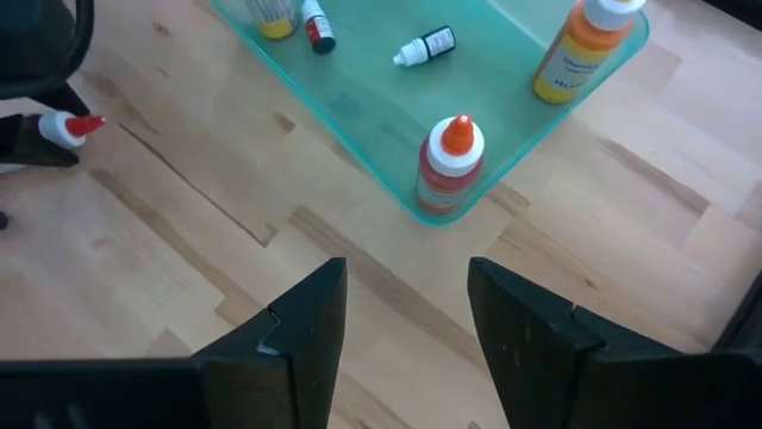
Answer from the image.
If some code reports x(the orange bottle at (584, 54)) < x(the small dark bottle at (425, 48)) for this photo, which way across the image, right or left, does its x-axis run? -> Left
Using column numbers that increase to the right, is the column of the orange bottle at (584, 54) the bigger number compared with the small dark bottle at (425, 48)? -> Yes
